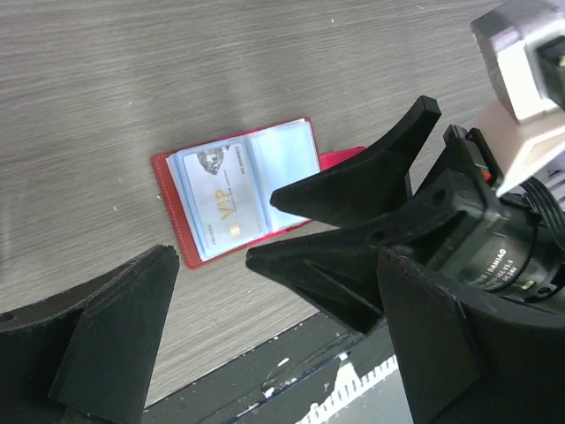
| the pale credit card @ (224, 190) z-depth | 30.3 cm. |
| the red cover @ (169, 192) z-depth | 29.2 cm. |
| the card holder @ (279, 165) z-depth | 33.0 cm. |
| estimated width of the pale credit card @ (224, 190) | 5.5 cm. |
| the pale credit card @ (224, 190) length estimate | 8.8 cm. |
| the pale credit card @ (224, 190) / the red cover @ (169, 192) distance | 4.6 cm. |
